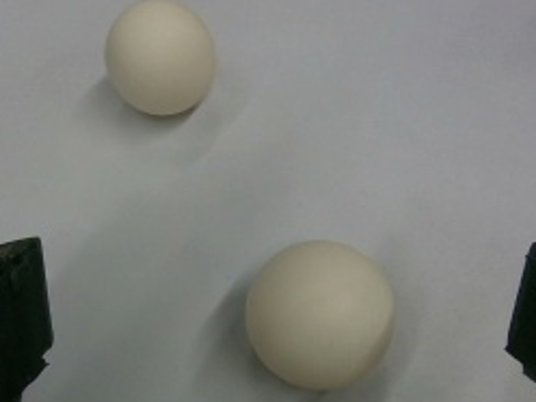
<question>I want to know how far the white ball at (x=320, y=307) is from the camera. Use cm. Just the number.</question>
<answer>11.3</answer>
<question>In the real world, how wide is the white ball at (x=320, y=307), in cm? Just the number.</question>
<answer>3.7</answer>
